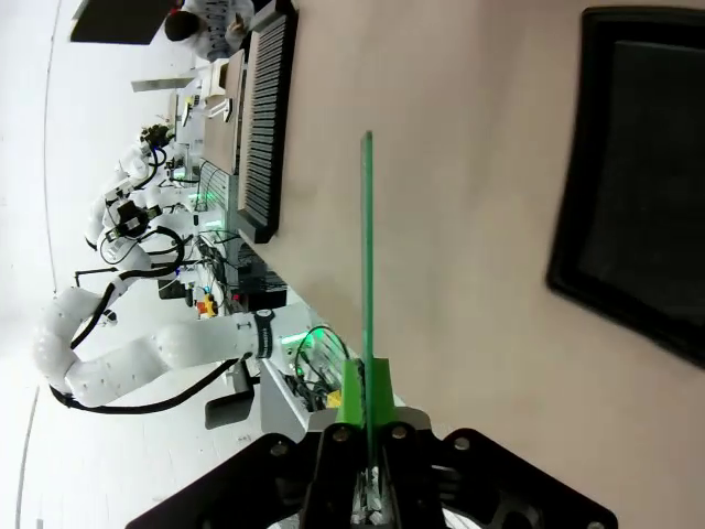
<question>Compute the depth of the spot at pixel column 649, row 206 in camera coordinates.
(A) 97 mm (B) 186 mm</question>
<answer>B</answer>
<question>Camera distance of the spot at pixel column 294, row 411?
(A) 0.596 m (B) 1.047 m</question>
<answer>B</answer>
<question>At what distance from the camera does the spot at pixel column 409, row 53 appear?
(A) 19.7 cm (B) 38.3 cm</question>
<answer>B</answer>
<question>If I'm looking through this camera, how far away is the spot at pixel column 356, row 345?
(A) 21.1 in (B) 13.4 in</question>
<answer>A</answer>
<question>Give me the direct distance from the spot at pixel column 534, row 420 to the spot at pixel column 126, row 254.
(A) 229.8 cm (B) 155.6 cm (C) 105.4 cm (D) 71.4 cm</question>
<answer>C</answer>
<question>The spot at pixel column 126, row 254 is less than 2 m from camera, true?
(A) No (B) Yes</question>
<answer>B</answer>
